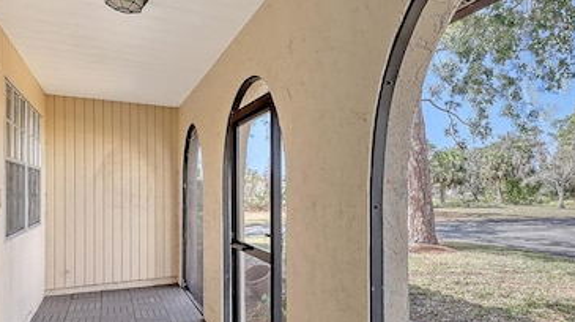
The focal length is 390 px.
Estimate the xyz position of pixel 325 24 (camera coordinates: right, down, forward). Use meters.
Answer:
(0.19, -0.61, 1.77)

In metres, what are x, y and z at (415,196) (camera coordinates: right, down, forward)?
(2.23, 0.61, 6.36)

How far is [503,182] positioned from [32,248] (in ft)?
17.3

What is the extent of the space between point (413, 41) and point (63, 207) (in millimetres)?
5602

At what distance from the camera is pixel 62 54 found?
13.2ft

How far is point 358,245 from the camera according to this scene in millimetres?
1448

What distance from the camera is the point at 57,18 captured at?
318 centimetres

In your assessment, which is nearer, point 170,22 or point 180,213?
point 170,22

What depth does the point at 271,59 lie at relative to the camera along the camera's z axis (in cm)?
244

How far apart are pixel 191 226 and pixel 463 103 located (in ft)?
14.2

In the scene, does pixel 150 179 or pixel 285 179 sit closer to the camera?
pixel 285 179

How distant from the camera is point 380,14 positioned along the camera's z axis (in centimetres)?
138

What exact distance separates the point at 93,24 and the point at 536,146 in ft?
13.6

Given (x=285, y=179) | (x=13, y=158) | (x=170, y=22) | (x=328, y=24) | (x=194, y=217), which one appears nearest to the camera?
(x=328, y=24)

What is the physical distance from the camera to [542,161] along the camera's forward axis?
11.4 ft

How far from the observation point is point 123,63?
419 cm

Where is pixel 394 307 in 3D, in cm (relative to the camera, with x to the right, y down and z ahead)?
(40, 53, 134)

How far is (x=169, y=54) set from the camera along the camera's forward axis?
12.4 ft

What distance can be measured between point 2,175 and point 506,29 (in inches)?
188

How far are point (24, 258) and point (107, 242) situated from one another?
5.24ft

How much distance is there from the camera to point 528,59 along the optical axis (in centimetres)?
381

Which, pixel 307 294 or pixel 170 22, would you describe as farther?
pixel 170 22

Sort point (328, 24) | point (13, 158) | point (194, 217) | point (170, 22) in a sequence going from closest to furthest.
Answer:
1. point (328, 24)
2. point (170, 22)
3. point (13, 158)
4. point (194, 217)
